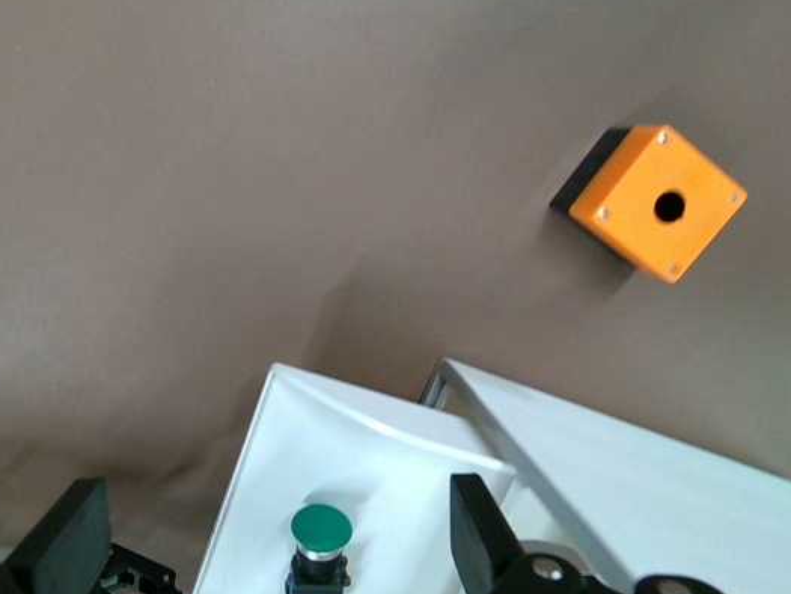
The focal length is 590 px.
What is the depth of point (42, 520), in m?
0.125
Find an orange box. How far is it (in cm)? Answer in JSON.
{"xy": [656, 202], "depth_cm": 37.7}
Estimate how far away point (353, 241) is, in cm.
42.6
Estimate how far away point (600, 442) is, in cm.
37.9
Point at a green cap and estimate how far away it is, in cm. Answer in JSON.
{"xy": [321, 528], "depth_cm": 35.7}
